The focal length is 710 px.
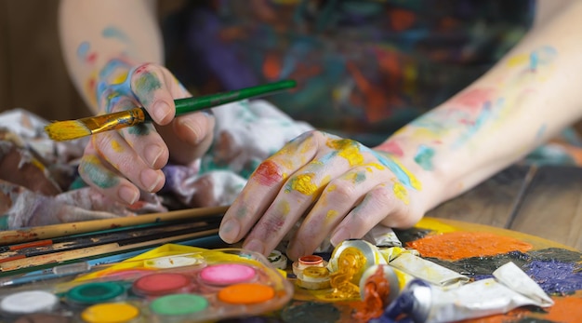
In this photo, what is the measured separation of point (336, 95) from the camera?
125 cm

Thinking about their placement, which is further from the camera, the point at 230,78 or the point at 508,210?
the point at 230,78

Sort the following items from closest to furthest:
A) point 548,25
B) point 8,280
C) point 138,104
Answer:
point 8,280 → point 138,104 → point 548,25

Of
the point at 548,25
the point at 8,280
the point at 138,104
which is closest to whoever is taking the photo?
the point at 8,280

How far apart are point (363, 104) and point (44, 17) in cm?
98

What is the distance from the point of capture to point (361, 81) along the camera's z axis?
1.24 meters

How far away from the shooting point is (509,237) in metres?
0.75

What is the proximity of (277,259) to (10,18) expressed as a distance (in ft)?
4.53

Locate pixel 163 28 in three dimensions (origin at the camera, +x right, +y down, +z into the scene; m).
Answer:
(-0.25, -0.26, 1.38)

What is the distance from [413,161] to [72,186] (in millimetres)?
408

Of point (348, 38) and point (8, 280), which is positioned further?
point (348, 38)

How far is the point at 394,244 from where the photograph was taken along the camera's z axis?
2.31 feet

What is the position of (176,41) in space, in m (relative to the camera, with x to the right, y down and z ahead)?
(-0.22, -0.23, 1.36)

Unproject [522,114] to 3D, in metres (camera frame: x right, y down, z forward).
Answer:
(0.32, -0.06, 0.96)

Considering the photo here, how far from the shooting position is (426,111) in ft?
4.09

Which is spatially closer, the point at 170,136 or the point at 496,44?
the point at 170,136

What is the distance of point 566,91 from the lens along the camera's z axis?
0.98 m

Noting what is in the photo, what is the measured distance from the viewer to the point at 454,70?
1.23 m

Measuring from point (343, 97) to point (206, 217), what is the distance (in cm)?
54

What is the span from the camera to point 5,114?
3.41ft

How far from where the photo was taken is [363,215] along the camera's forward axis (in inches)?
26.4

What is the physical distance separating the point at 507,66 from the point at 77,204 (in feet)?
2.00

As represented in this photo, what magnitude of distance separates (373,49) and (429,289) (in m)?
0.76
